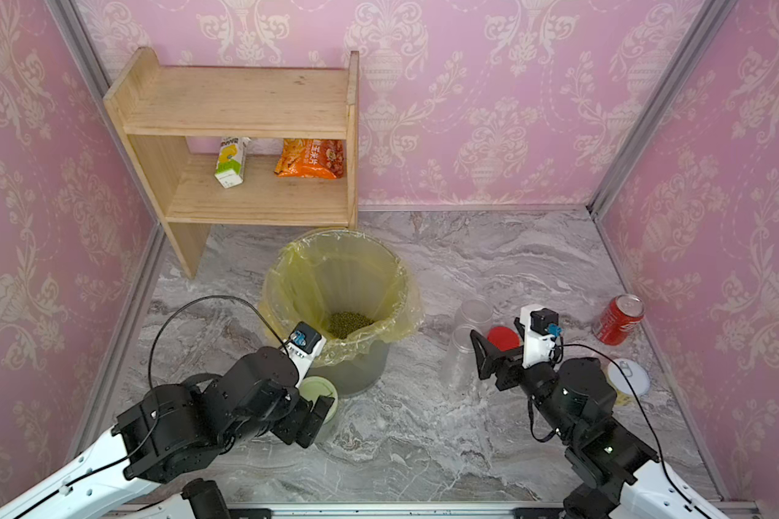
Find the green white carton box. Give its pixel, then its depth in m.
(229, 171), 0.945 m
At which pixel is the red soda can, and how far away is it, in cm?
(622, 313), 90.1 cm
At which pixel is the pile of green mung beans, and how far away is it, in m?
(344, 322), 0.986 m
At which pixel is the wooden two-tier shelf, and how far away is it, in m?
(214, 146), 0.990 m
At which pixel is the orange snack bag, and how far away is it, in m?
(300, 158), 0.966 m
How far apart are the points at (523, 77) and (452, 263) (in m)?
0.441
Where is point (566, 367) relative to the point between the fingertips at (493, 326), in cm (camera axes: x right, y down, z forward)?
4.1, 2.4, -18.3
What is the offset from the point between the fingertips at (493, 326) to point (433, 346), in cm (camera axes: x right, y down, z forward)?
-7.1, 7.3, 18.7
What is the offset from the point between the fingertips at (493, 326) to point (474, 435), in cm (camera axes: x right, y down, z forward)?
-1.5, 21.5, 6.8
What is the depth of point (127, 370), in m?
0.951
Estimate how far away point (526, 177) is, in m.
1.191
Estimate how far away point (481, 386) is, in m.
0.917
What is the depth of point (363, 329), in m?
0.709
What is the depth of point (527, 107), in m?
1.033
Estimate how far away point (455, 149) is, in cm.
110.8
